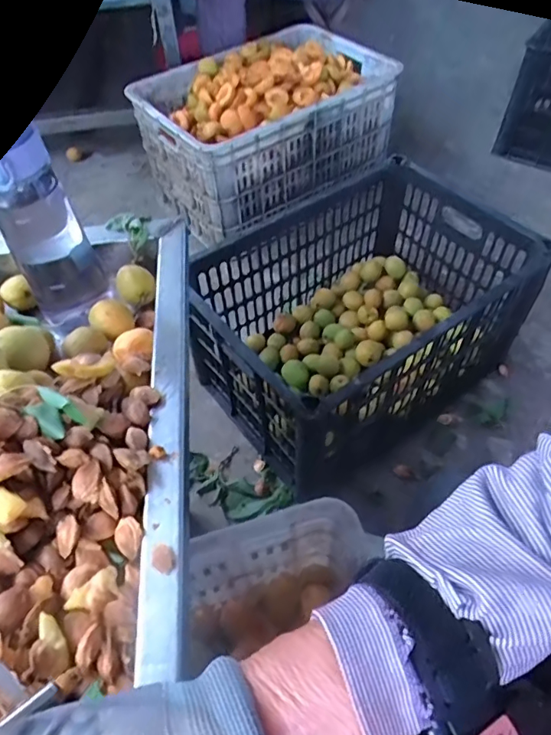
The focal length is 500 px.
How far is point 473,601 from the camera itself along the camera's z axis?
0.228m

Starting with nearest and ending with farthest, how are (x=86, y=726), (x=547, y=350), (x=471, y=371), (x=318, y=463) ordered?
(x=86, y=726) → (x=318, y=463) → (x=471, y=371) → (x=547, y=350)

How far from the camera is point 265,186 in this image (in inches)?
44.43

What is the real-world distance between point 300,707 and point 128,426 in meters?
0.217

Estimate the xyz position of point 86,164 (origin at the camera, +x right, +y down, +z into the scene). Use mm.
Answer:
(-566, -610, 1514)

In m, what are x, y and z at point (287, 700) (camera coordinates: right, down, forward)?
(0.005, 0.140, 0.212)

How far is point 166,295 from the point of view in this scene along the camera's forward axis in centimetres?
44.9

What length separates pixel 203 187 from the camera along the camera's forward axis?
1073mm

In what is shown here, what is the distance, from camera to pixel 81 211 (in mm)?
1488

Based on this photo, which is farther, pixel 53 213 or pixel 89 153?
pixel 89 153

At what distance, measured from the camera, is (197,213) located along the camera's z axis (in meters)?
1.186

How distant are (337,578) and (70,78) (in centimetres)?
207.6

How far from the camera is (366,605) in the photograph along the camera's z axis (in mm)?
235

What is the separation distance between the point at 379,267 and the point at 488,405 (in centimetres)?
34.7

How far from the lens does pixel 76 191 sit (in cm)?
151.5

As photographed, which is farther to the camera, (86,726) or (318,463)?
(318,463)

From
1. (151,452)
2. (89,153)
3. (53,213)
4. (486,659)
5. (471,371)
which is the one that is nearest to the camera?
(486,659)

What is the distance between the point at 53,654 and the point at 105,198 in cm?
141.2

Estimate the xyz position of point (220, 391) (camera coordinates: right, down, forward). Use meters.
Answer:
(-0.102, 0.045, 0.939)

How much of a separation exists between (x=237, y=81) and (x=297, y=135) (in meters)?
0.192

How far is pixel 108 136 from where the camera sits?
1.487 metres

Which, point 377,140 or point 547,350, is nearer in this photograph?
point 547,350

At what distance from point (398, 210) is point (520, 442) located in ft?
1.663
